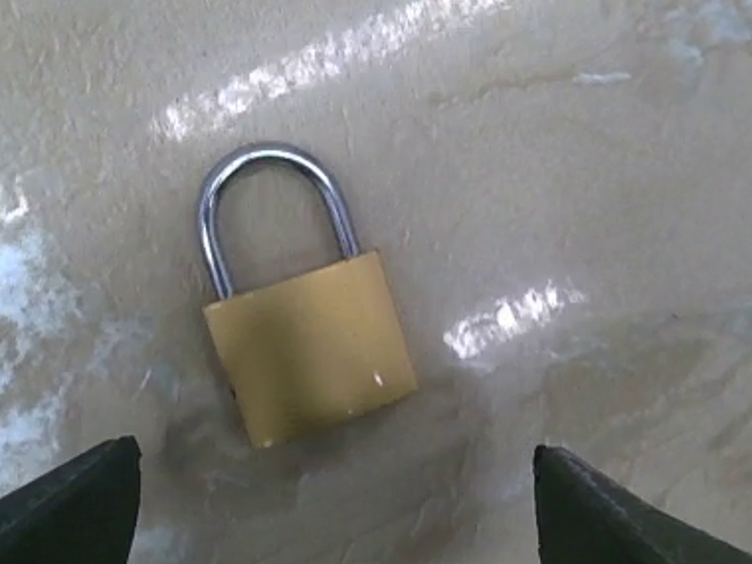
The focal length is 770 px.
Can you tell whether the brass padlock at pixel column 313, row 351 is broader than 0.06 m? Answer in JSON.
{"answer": false}
